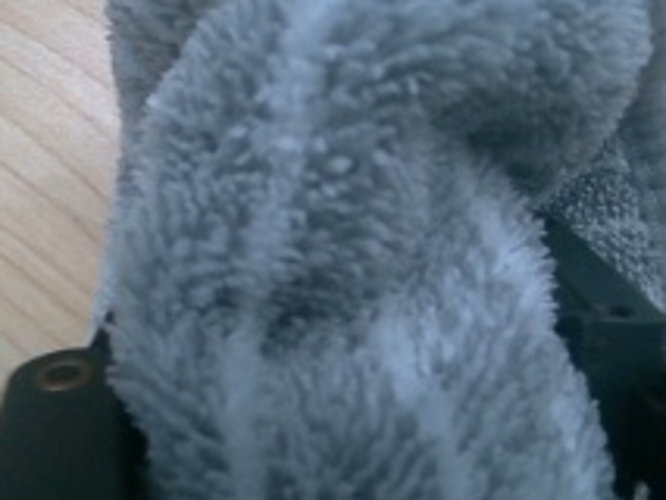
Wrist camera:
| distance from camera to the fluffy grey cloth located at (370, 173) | 6.1 cm |
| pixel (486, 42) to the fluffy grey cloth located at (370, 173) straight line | 1.6 cm |
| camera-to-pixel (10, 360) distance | 12.5 cm |
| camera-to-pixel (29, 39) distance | 14.2 cm |
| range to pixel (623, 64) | 6.5 cm |
